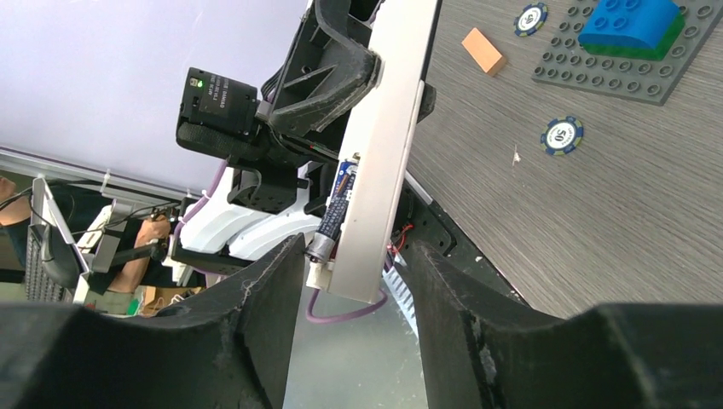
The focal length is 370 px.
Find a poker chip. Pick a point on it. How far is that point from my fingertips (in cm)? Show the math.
Where the fingertips would meet: pixel (355, 247), depth: about 14.9 cm
Poker chip: pixel (561, 138), depth: about 35.5 cm
Forward = object depth - fingertip depth = 35.5 - 14.9 = 20.6 cm
Right of the fingertips: about 19.5 cm
Down from the fingertips: about -8.2 cm
Distance = sqrt(forward^2 + right^2 + down^2) = sqrt(20.6^2 + 19.5^2 + (-8.2)^2) = 29.5 cm
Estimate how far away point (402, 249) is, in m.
0.48
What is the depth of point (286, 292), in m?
0.11
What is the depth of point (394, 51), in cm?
16.0
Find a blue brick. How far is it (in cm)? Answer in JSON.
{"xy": [628, 23], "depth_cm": 28.7}
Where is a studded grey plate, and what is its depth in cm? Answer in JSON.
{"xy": [639, 80], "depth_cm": 30.8}
